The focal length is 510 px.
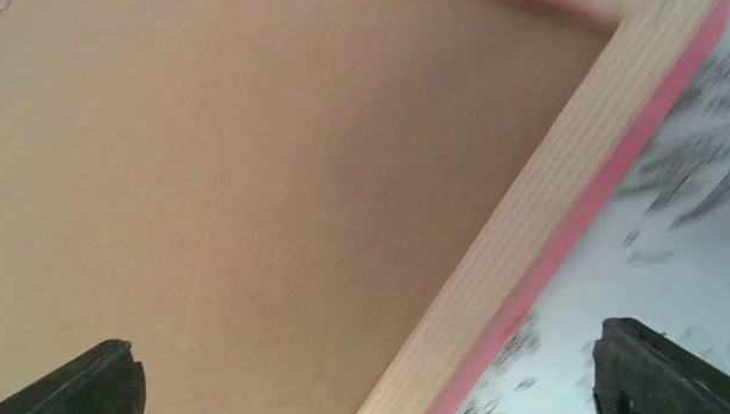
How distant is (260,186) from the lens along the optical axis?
186 mm

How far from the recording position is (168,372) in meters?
0.19

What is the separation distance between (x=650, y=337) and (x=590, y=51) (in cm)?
7.5

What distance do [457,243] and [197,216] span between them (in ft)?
0.37

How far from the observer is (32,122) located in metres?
0.30

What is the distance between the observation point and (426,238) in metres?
0.15

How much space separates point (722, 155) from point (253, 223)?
0.14 m

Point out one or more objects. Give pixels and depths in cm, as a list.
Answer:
- brown backing board (225, 171): 19.8 cm

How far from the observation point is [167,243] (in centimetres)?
20.8

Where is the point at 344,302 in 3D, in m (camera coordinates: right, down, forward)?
(-0.007, 0.029, 0.158)

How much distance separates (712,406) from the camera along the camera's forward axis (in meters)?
0.06

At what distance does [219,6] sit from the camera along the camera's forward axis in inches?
8.65

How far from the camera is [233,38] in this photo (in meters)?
0.21

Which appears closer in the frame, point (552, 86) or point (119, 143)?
point (552, 86)

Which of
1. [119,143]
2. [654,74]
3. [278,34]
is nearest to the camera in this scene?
[654,74]

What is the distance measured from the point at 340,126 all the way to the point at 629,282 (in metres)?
0.10

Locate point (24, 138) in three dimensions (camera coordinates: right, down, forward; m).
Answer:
(-0.213, -0.042, 0.300)

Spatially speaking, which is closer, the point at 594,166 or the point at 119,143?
the point at 594,166
